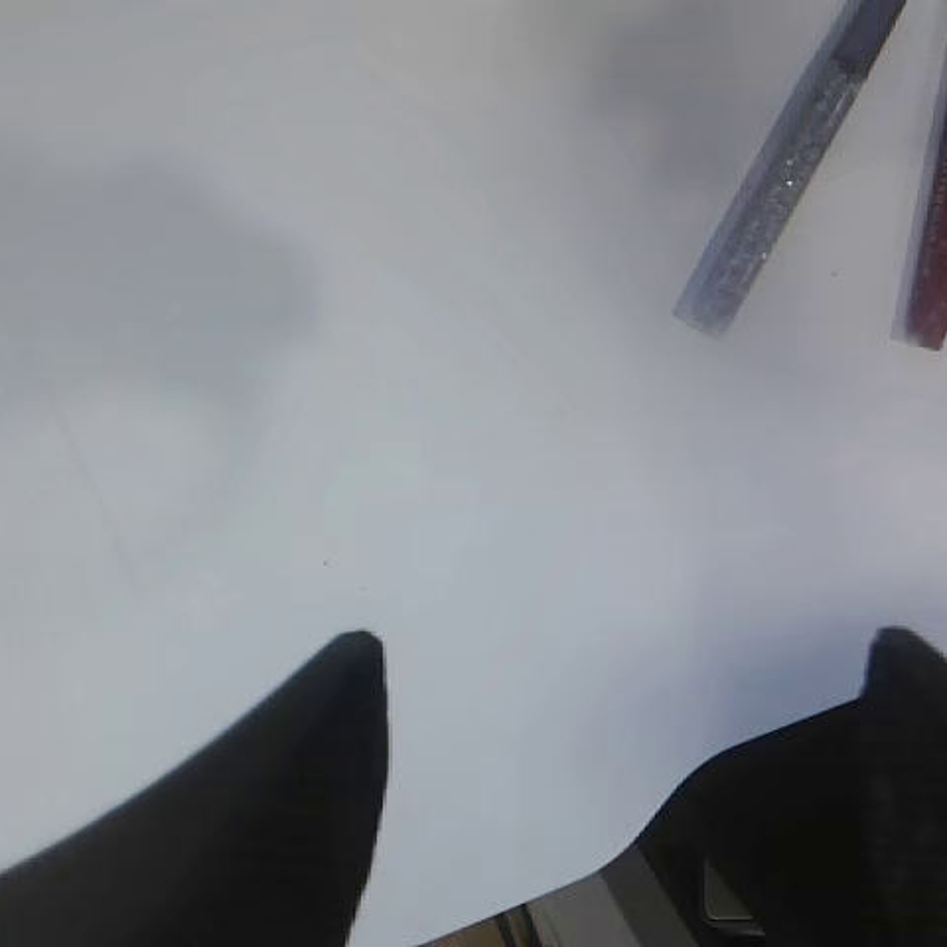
**Question:** From the wrist cam's point of view, where is the silver glue stick at (790, 166) relative to the gripper's aim, horizontally and vertically? Tell me briefly.
**Answer:** 5.6 cm right and 4.2 cm up.

**Question:** How far forward along the gripper's axis does the silver glue stick at (790, 166) sit relative to the gripper's fingertips? Tell me briefly.
**Answer:** Roughly 23.1 cm.

